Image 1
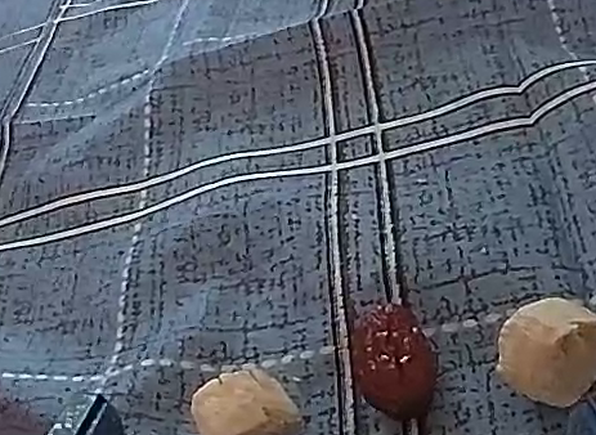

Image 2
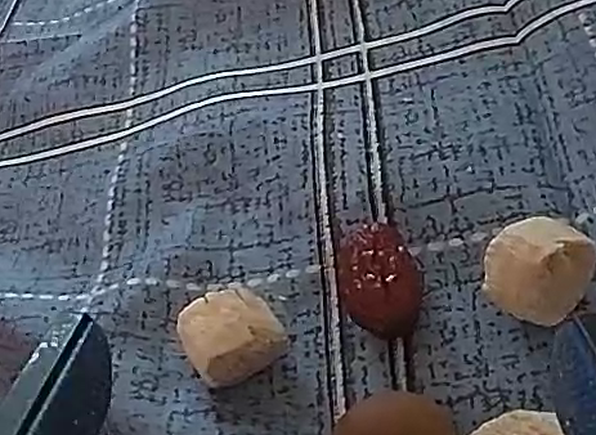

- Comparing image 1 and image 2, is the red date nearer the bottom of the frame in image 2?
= no
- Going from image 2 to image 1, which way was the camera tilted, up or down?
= up
